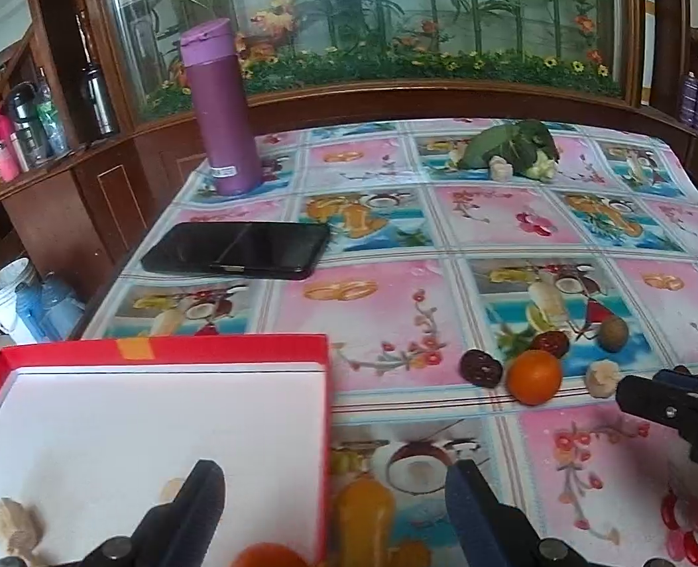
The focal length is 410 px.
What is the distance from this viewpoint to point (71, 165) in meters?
1.118

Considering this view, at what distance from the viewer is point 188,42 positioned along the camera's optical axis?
36.8cm

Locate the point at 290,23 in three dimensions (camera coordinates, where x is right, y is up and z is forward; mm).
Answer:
(-171, 837, 1092)

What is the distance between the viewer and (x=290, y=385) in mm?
225

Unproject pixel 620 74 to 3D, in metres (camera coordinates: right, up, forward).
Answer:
(0.966, 0.815, 1.096)

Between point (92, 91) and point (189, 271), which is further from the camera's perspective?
point (92, 91)

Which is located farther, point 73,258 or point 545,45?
point 73,258

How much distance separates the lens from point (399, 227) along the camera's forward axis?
0.371 metres

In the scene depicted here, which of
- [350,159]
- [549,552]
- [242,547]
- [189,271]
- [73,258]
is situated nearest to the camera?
[549,552]

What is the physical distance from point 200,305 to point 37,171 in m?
1.404

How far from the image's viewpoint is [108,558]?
0.057 meters

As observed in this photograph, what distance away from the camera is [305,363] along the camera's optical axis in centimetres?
23.1

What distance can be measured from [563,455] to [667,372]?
0.079 m

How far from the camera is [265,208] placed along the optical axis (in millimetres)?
436

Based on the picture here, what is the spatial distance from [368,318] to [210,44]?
0.347m

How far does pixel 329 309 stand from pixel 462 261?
4.52 inches

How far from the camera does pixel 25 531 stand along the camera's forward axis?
0.416 ft

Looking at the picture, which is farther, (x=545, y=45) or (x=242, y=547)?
(x=545, y=45)

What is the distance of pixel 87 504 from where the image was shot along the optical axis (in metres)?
0.159

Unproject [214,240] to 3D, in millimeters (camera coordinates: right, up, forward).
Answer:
(-122, 42, 359)

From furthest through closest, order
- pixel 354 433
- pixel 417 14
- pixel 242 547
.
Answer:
pixel 417 14, pixel 354 433, pixel 242 547

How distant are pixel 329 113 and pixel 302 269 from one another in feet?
3.396

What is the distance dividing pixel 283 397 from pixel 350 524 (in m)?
0.083
